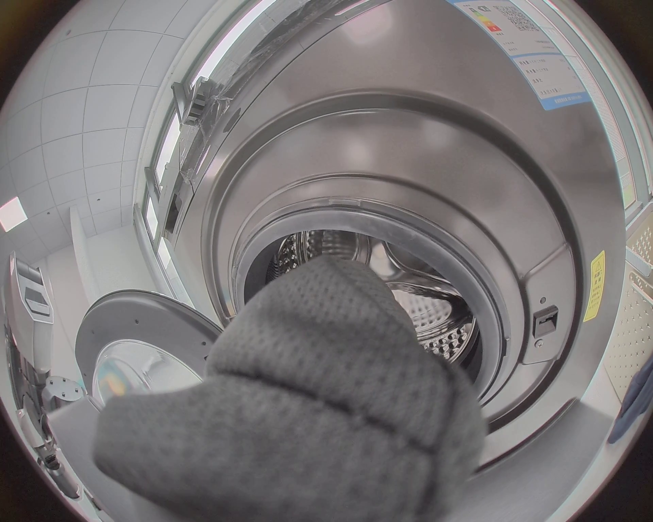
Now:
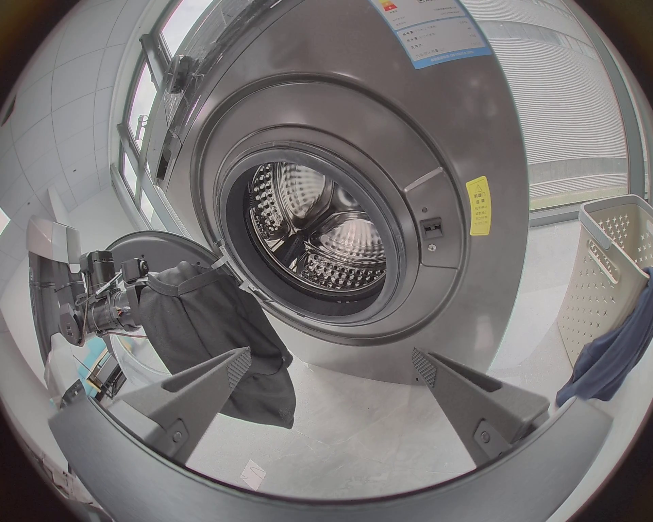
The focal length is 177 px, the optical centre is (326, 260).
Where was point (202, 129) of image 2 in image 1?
[222, 175]
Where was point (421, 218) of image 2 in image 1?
[537, 310]
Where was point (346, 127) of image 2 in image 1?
[457, 183]
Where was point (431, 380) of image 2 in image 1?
on the gripper
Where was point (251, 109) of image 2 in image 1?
[297, 147]
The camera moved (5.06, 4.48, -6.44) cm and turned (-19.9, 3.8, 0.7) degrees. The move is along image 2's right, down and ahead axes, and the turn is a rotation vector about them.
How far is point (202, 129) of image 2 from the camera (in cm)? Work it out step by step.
Match in image 1: (222, 175)
Lens distortion: too large to triangulate
Depth by eye ≈ 17.6 cm
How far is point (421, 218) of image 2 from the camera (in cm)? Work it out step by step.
Match in image 1: (537, 310)
Lens distortion: too large to triangulate
Depth by eye ≈ 15.2 cm
